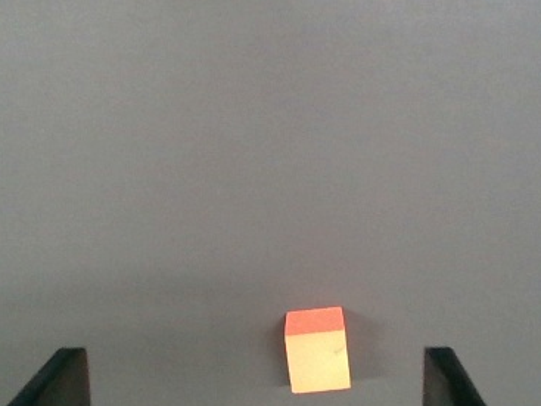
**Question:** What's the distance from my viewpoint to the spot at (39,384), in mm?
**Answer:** About 135mm from the camera.

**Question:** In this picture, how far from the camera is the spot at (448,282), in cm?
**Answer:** Depth: 61.7cm.

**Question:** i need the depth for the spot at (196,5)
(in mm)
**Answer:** Close to 574mm.

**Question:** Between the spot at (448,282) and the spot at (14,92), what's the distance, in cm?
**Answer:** That's roughly 50.7cm.

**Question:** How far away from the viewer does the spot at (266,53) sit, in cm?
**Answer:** Depth: 58.0cm.

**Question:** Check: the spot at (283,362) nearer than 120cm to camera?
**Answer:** Yes.

